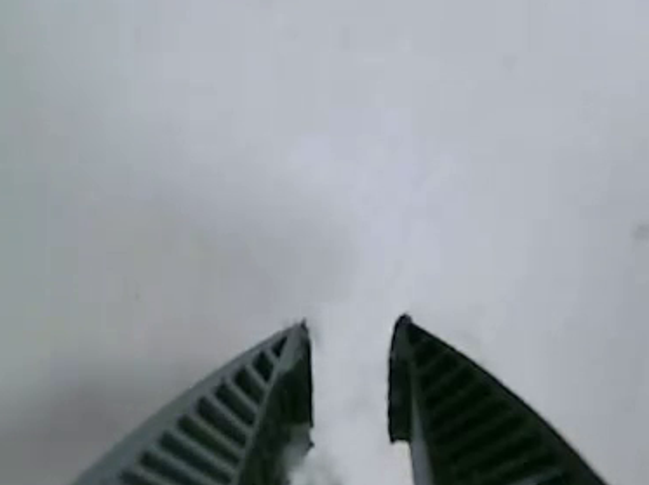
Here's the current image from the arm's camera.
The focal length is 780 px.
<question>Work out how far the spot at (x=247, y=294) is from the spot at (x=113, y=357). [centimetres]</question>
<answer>3 centimetres</answer>
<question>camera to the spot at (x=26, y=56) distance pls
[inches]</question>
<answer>7 inches</answer>
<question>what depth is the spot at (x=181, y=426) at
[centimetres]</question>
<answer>11 centimetres</answer>
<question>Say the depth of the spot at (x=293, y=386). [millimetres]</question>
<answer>121 millimetres</answer>
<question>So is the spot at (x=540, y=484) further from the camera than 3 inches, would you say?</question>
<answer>yes</answer>
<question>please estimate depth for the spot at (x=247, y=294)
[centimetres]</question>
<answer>16 centimetres</answer>
